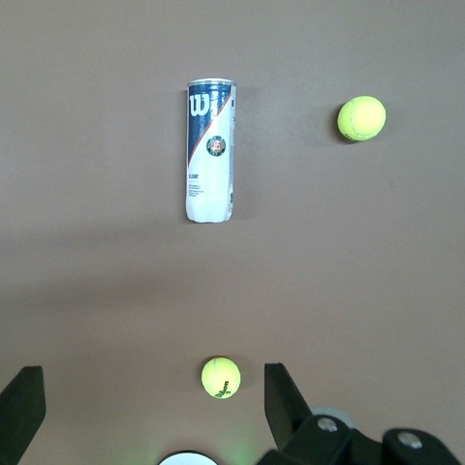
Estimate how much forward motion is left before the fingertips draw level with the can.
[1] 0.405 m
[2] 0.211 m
1
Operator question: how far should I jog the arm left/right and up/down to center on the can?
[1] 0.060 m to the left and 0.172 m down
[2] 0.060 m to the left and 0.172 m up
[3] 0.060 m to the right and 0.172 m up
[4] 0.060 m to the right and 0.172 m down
3
